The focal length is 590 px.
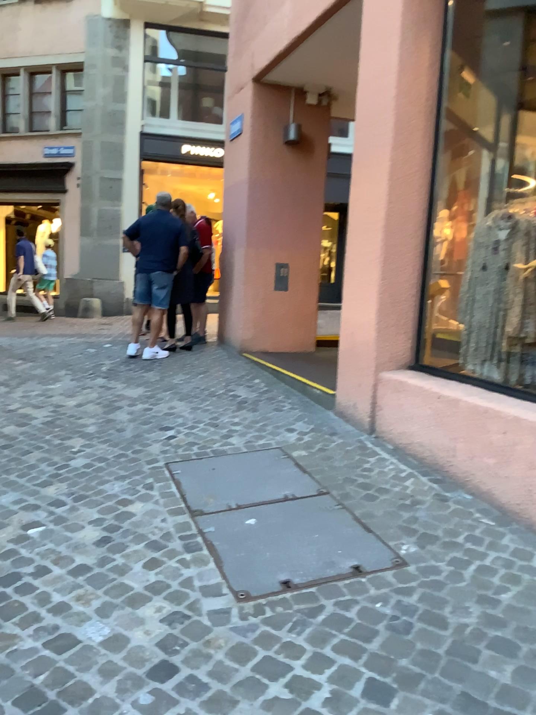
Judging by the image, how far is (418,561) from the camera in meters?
2.33

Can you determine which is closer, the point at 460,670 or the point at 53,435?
the point at 460,670

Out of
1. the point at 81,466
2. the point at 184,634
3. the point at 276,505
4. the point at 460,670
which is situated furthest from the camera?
the point at 81,466

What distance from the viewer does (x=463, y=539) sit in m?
2.50

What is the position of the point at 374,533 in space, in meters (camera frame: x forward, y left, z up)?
(2.55, -0.46, -0.79)

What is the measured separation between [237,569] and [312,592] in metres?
0.31

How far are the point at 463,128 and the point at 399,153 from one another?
1.44ft

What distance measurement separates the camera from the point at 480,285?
12.2ft

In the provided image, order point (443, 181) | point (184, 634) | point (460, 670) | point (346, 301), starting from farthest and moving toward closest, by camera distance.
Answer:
1. point (346, 301)
2. point (443, 181)
3. point (184, 634)
4. point (460, 670)

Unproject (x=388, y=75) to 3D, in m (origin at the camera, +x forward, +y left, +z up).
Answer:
(3.78, -0.77, 1.75)

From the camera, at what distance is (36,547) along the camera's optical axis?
96.3 inches

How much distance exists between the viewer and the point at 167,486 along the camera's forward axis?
3.05 meters

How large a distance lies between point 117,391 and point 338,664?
134 inches

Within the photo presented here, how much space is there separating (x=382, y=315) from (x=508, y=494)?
149 centimetres

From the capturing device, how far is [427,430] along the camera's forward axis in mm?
3365

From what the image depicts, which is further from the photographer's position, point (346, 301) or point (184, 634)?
point (346, 301)

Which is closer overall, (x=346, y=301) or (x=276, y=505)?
(x=276, y=505)

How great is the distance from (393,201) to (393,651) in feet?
8.96

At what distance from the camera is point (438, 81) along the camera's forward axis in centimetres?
360

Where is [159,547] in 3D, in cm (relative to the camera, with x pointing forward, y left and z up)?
(245, 45, -82)

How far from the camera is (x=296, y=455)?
3.46 metres

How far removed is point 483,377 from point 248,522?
1827mm

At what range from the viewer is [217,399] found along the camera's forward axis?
179 inches
